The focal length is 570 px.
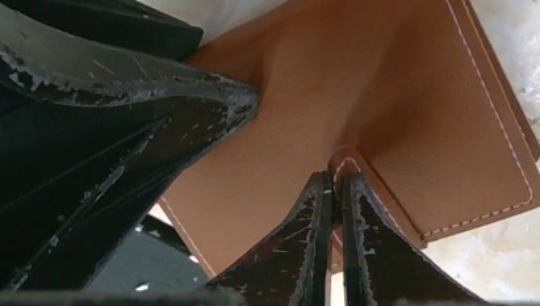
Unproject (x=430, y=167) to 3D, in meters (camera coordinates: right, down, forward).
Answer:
(0.045, 0.004, 0.157)

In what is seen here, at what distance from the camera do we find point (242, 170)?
0.580 ft

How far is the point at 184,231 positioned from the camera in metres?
0.19

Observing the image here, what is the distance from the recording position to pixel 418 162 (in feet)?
0.52

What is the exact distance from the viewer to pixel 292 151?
0.555ft

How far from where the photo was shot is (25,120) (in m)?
0.09

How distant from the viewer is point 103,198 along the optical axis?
125 millimetres

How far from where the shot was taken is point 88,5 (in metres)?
0.13

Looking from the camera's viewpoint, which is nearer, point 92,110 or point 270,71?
point 92,110

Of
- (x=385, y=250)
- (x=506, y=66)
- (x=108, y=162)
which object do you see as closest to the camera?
(x=385, y=250)

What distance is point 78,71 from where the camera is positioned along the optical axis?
0.287 feet

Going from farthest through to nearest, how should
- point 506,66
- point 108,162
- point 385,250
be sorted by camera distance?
point 506,66
point 108,162
point 385,250

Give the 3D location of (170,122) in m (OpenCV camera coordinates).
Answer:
(-0.021, -0.007, 0.127)

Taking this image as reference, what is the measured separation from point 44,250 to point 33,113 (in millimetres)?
29

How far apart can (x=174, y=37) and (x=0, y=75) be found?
90mm

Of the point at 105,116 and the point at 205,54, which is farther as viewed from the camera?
the point at 205,54

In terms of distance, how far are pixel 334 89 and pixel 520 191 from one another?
2.34 inches

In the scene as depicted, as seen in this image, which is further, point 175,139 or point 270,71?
point 270,71

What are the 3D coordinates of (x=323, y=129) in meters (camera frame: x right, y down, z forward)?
(0.016, -0.007, 0.163)

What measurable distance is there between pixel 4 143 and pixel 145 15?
0.213ft

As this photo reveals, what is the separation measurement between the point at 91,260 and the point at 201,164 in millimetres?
58

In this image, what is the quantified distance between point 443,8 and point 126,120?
8.3 cm

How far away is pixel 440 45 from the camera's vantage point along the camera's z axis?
0.474 feet
